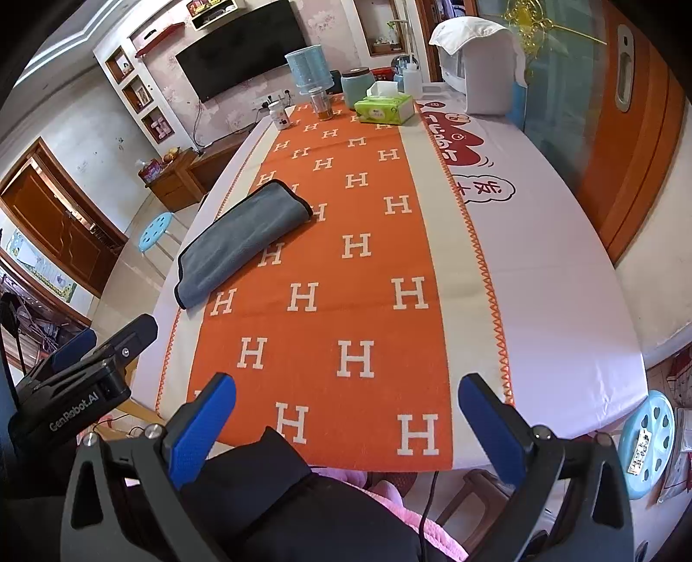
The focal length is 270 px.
the spot at (202, 187) or the spot at (285, 167) in front:
The spot at (285, 167).
the spot at (184, 131) depth:
185.9 centimeters.
distance from camera to the spot at (136, 187):
259.1 centimeters.
